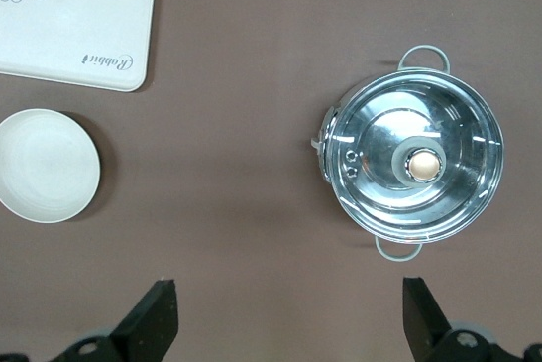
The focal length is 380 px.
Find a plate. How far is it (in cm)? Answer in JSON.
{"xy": [42, 166], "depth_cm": 67.1}
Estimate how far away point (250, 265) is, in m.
0.686
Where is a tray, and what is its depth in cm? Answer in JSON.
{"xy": [64, 11], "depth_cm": 64.1}
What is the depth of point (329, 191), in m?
0.668
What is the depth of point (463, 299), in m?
0.682
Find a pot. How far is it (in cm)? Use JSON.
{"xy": [416, 166], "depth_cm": 47.9}
